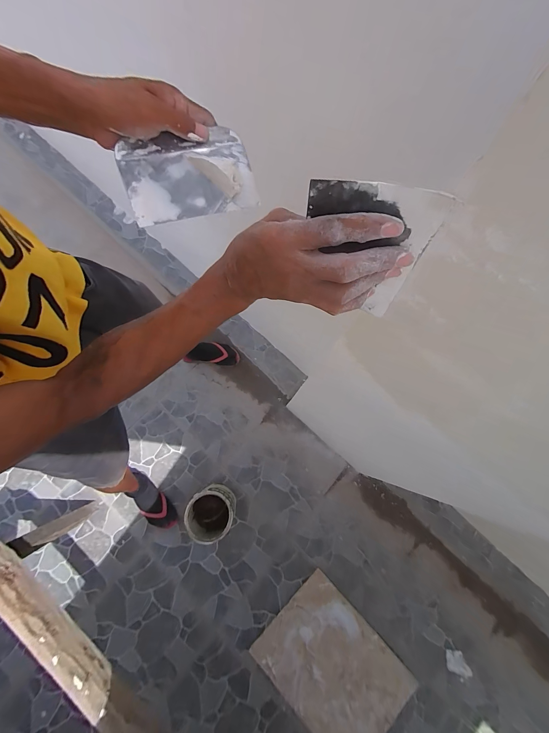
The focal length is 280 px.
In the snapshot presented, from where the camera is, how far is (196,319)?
0.298 metres

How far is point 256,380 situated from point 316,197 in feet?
3.412

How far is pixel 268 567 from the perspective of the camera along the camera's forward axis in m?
1.032

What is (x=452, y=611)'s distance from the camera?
0.999 m

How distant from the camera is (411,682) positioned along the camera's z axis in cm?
93.9

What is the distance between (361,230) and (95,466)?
0.693 meters

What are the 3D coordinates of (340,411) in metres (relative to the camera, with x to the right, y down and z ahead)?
(0.275, 0.189, 1.159)

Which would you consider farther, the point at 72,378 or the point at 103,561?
the point at 103,561

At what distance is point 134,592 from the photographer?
1036 millimetres

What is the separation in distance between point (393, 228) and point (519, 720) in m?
1.671

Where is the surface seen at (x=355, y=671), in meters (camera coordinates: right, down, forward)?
(0.264, 0.994, 0.903)

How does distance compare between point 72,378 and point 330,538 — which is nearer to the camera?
point 72,378

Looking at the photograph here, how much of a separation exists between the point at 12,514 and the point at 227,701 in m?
1.028

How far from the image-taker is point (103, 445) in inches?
23.96

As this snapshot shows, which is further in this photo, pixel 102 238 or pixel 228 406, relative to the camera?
pixel 102 238

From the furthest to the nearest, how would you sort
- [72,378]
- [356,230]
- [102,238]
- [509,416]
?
[102,238], [72,378], [509,416], [356,230]

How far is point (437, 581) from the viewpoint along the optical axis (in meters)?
1.033

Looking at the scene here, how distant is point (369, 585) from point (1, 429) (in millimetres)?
1244

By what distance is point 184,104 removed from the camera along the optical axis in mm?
294

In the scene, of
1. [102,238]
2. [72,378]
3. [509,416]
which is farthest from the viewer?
[102,238]

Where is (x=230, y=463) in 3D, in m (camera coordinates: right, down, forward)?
(-0.179, 0.395, 1.126)

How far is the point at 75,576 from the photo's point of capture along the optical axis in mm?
1062

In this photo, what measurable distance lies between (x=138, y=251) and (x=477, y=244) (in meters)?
1.447
